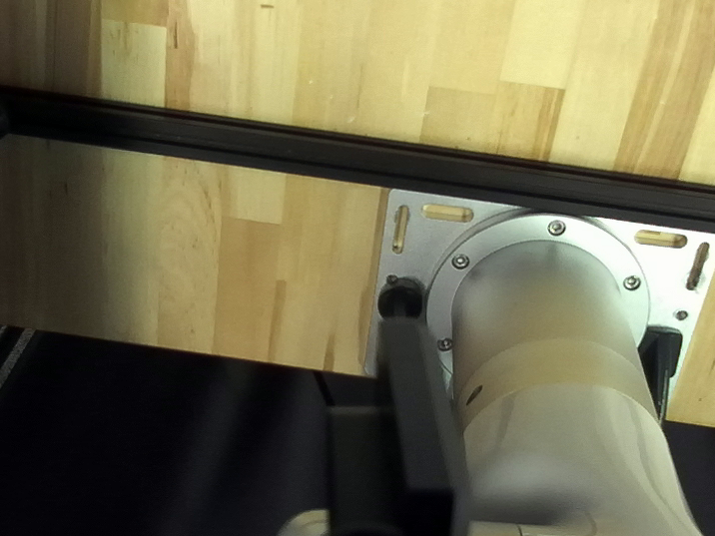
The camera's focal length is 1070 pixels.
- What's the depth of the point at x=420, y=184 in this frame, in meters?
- 0.588 meters
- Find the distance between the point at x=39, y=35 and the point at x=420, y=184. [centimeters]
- 22.1 centimeters
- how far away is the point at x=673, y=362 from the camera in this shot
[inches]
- 25.2 inches
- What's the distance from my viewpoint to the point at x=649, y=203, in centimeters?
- 58.9 centimeters
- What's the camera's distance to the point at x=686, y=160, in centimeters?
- 58.7 centimeters
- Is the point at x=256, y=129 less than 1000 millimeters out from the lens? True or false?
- True
